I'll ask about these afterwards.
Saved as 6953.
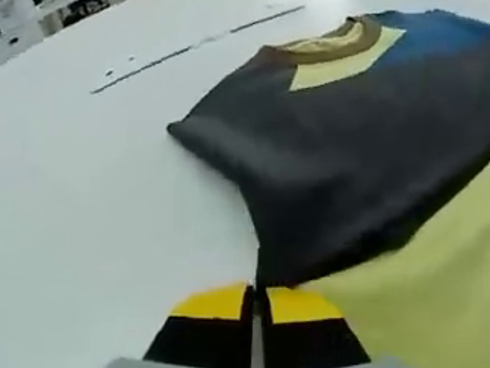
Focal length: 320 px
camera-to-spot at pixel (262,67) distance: 10 in
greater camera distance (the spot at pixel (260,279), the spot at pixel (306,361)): the spot at pixel (260,279)
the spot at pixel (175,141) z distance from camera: 9 in
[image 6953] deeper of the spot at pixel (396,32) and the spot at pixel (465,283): the spot at pixel (396,32)
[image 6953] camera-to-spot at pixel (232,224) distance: 6 in
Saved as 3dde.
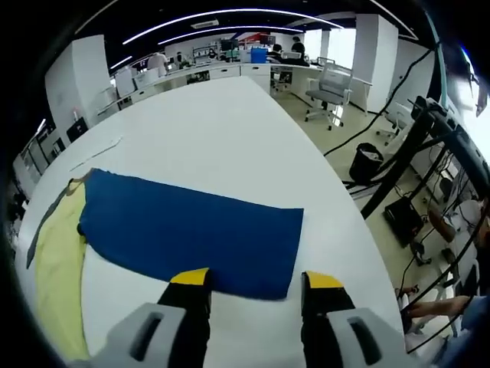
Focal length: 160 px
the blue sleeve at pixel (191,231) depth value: 6 in
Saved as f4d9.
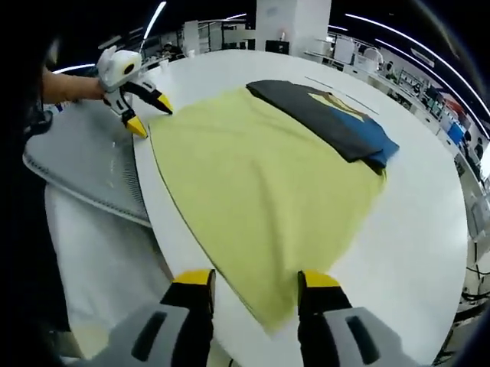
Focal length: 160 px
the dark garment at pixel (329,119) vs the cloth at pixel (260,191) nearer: the cloth
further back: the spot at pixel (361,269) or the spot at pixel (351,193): the spot at pixel (351,193)
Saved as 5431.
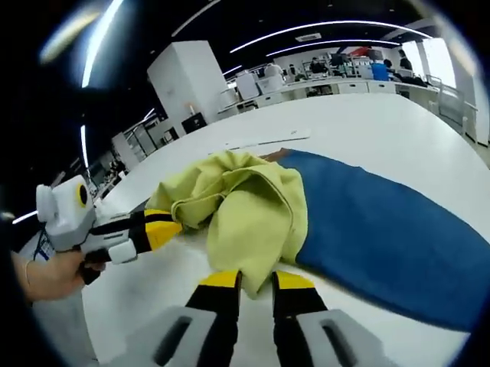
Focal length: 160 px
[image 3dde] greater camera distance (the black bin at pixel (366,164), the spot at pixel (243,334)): the black bin at pixel (366,164)
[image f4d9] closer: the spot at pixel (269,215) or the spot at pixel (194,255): the spot at pixel (194,255)
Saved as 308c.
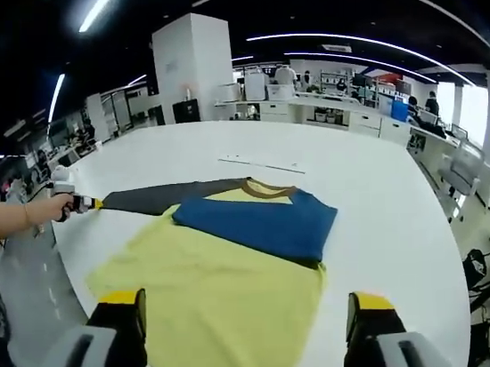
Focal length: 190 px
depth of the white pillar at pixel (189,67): 93 in
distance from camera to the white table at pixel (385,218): 12 in
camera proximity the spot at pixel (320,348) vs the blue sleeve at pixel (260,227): the spot at pixel (320,348)
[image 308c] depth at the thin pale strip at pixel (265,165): 22 in
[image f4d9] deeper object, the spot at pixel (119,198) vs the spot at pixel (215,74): the spot at pixel (215,74)
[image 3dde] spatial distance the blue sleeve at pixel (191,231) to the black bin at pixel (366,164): 56 in
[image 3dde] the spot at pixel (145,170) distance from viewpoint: 9 in
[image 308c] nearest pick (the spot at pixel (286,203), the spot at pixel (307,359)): the spot at pixel (307,359)
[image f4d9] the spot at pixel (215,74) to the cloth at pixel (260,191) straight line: 21 in
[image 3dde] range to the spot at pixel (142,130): 14 in
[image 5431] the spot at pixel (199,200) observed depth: 7 in
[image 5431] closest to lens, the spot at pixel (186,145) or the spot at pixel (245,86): the spot at pixel (186,145)
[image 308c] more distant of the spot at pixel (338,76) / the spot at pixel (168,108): the spot at pixel (338,76)
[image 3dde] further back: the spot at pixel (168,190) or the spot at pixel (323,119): the spot at pixel (323,119)
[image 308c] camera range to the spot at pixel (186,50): 88 in
